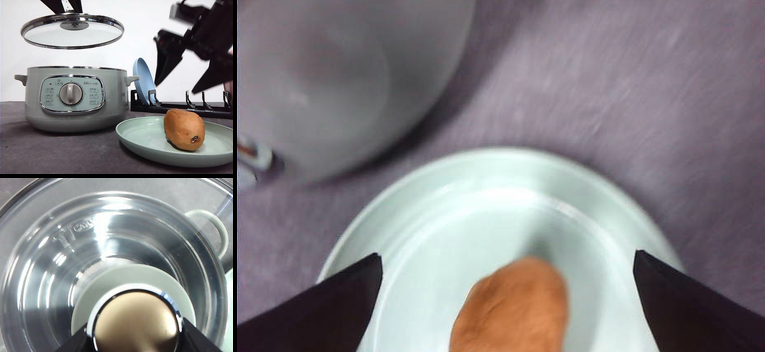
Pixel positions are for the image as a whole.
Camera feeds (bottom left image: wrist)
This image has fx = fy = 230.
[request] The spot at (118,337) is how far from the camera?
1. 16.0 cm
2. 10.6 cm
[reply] 2
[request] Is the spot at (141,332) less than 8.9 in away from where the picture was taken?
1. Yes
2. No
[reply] 1
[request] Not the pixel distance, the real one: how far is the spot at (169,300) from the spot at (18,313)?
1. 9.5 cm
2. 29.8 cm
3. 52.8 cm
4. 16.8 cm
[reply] 4
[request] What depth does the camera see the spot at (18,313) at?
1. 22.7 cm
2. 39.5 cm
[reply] 1
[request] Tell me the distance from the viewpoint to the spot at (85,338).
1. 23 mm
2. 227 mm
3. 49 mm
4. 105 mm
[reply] 4
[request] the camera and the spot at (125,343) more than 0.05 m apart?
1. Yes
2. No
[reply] 1
